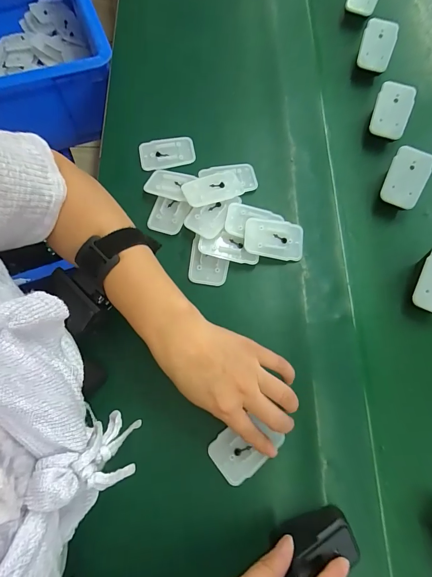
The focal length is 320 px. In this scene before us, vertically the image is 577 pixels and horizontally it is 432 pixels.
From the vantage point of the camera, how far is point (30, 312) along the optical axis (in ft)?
0.63

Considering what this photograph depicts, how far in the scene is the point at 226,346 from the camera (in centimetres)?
27.0

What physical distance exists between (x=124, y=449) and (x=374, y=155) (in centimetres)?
46.2

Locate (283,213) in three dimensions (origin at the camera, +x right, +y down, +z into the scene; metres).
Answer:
(0.080, -0.089, 0.383)

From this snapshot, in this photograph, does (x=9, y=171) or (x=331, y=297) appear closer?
(x=9, y=171)

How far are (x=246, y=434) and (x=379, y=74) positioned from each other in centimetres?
48.0

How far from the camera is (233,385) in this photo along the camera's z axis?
0.872ft

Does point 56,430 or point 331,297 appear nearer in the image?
point 56,430

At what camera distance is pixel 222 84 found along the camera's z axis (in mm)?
505

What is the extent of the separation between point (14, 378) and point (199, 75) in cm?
50.2

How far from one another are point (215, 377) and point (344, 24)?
54.4 centimetres

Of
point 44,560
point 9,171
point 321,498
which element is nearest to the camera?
point 44,560

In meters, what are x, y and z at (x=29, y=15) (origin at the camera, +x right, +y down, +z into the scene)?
(-0.353, -0.515, 0.604)

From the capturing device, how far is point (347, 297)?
353mm

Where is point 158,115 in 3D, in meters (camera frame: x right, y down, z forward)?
(-0.103, -0.309, 0.570)

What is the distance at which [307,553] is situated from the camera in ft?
0.84

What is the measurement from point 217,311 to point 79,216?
0.17m

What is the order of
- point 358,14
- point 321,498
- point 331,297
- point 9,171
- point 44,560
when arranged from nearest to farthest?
point 44,560
point 9,171
point 321,498
point 331,297
point 358,14

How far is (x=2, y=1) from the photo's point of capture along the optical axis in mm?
591

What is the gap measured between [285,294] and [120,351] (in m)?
0.19

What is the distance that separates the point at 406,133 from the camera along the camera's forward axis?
39.2cm

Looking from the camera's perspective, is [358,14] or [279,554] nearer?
[279,554]

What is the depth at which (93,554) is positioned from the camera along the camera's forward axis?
0.961ft
